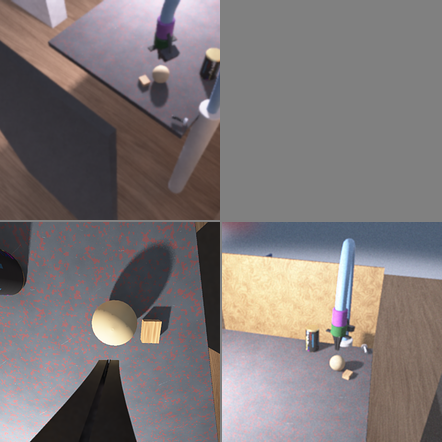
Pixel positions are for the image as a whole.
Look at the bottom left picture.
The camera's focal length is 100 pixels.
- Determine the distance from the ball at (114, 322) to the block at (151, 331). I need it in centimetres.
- I'd say 7.9 centimetres.
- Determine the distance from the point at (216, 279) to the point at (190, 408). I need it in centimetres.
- I'd say 63.1 centimetres.
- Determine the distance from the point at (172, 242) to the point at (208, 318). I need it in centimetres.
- I'd say 72.3 centimetres.
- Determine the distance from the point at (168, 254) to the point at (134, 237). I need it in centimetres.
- I'd say 5.6 centimetres.
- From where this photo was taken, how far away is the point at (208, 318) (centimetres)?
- Looks like 59.3 centimetres.
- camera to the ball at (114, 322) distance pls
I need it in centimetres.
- It's roughly 12.0 centimetres from the lens.
